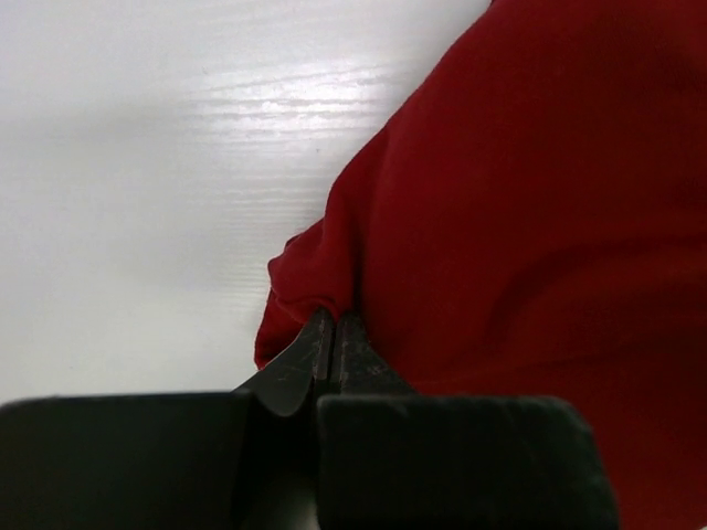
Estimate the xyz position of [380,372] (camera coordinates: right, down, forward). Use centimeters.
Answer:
(0.5, 2.1, 9.1)

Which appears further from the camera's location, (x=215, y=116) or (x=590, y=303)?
(x=215, y=116)

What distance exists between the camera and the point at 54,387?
0.805 feet

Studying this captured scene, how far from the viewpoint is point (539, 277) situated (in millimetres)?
150

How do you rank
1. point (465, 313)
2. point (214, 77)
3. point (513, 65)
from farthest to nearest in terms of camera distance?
1. point (214, 77)
2. point (465, 313)
3. point (513, 65)

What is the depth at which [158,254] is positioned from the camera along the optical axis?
0.205m

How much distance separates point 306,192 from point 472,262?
0.252 ft

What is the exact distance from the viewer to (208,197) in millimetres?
192

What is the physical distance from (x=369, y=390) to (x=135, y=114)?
0.168 metres

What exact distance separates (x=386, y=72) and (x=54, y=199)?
0.544 feet

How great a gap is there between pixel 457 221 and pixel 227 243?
107 millimetres

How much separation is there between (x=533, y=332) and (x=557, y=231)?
3.7 centimetres

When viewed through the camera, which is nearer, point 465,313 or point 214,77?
point 465,313

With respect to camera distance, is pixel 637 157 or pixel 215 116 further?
pixel 215 116

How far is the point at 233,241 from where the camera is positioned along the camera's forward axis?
0.197m

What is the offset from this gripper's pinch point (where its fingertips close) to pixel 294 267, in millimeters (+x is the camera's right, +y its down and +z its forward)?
(-16, -17, 6)

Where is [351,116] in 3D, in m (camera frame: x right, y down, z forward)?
(-0.002, -0.061, 0.171)

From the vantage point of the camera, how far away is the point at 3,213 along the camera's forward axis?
0.211 metres

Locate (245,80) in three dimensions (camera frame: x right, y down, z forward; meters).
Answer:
(-0.045, -0.077, 0.173)

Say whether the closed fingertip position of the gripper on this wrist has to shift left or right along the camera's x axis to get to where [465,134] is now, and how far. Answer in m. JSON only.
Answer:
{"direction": "right", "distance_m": 0.041}

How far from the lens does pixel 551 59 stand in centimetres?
13.2

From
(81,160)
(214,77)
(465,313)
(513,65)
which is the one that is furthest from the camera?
(81,160)

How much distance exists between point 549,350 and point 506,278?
1.29 inches

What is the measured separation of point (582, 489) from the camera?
1.19 inches

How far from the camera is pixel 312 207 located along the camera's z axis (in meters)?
0.186

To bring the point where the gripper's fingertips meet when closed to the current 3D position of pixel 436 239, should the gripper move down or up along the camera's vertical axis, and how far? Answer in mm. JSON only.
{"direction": "up", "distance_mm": 27}

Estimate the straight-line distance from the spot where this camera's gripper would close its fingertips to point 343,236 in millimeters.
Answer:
28
